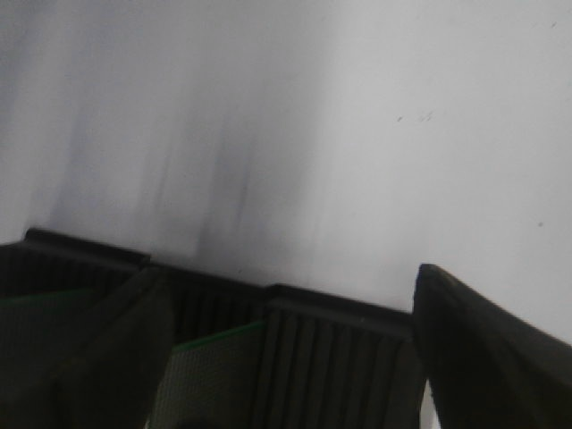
- Estimate the distance between the camera and point (114, 203). [centimeters] Just the number.
= 30.0
- Is it point (362, 415) or point (91, 96) that's closer to the camera?
= point (362, 415)
- Give me the range from the camera to point (275, 314). [centimeters] Just the number.
= 23.3
- Compute the norm of the vector from point (114, 203) to point (275, 314). [centimeters] Just the number.
= 14.2
- Say the depth of point (137, 256). [centimeters] Just the number.
= 28.5
- does point (435, 243) exceed 10 cm in distance from the camera
True or false?
= True
